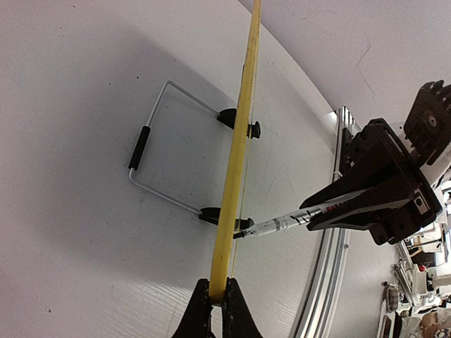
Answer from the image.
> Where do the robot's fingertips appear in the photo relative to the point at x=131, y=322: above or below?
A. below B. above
B
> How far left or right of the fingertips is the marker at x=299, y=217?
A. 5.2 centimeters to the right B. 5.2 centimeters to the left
A
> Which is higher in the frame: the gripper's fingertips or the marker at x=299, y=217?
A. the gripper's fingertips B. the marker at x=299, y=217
B
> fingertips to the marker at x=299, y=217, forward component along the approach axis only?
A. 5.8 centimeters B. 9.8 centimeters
A
